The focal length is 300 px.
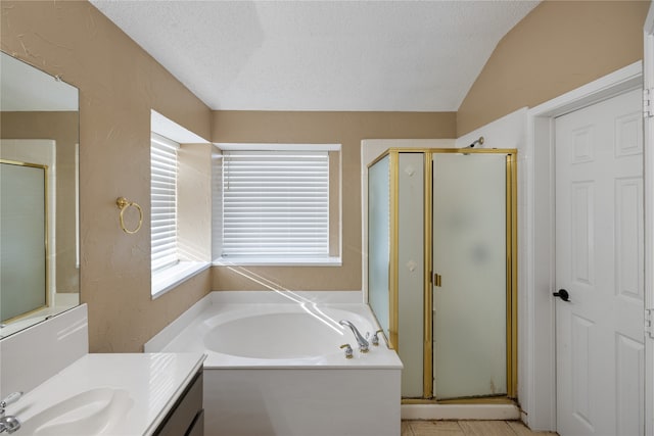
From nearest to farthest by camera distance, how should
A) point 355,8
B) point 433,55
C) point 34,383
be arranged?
point 34,383 < point 355,8 < point 433,55

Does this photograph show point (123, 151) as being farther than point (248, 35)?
No

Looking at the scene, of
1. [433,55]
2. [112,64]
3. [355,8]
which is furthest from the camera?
[433,55]

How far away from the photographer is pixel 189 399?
1.08 metres

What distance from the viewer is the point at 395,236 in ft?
6.24

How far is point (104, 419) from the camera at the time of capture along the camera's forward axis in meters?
0.96

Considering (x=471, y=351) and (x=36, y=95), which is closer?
(x=36, y=95)

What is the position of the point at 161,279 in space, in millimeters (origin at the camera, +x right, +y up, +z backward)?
(-1212, -450, -2225)

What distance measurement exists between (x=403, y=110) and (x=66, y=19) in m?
2.29

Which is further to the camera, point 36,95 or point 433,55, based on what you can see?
point 433,55

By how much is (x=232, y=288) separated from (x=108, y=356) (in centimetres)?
151

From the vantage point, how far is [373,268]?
2.52 m

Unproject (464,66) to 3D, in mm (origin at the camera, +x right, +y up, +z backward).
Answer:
(1033, 1136, -2275)

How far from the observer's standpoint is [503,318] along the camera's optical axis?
6.43 ft

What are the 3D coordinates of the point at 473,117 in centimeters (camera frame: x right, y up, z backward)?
(118, 81, -244)

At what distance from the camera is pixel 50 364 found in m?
1.11

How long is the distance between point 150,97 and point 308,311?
1972 mm

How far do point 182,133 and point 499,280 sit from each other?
2485 millimetres

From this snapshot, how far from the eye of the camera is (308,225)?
302cm

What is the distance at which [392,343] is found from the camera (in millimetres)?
1902

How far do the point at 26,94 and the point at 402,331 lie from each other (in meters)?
2.09

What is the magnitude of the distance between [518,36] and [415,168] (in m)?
1.07

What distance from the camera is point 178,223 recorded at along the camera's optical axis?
272cm
